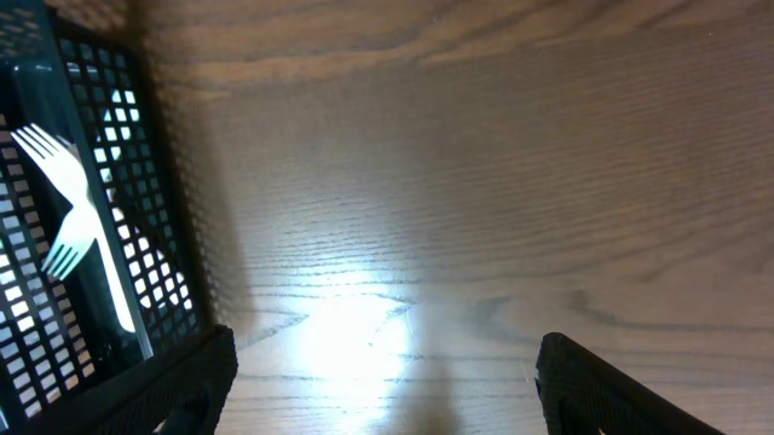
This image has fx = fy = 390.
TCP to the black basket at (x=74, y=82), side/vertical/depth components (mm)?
It needs 179mm to the left, 48mm up and 163mm forward.
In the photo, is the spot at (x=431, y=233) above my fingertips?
Yes.
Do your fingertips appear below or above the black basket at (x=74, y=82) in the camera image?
In the camera image, the fingertips are below the black basket at (x=74, y=82).
